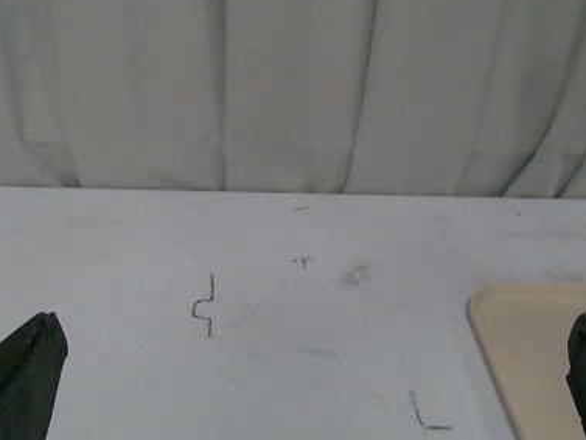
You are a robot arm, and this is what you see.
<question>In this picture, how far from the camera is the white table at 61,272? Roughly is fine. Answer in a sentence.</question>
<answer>The camera sees the white table at 61,272 at a depth of 504 mm.</answer>
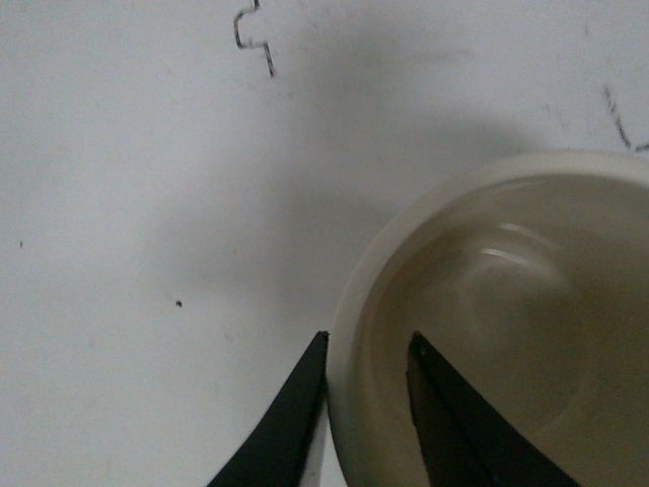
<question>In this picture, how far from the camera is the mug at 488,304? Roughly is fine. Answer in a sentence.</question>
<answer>The camera sees the mug at 488,304 at a depth of 147 mm.</answer>
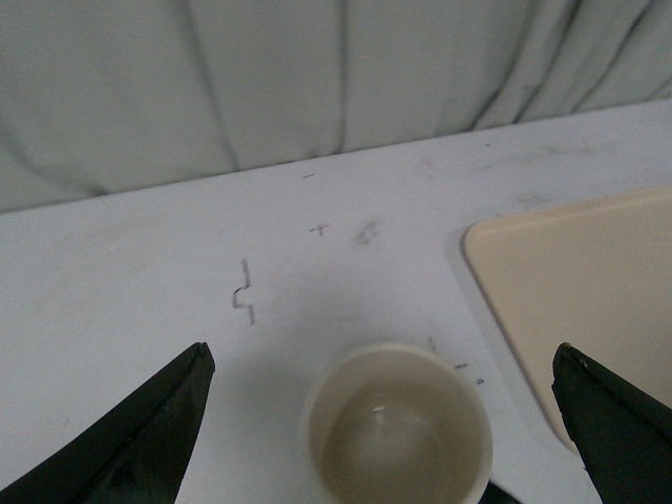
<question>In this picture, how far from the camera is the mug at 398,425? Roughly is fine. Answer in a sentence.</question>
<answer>The camera sees the mug at 398,425 at a depth of 291 mm.</answer>
